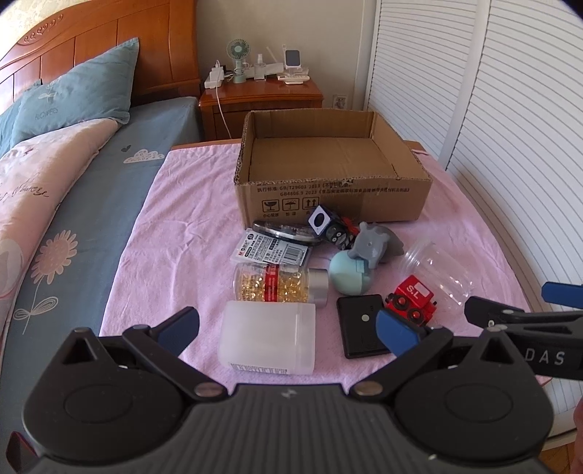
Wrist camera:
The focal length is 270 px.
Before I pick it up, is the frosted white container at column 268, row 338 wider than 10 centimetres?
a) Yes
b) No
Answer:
b) No
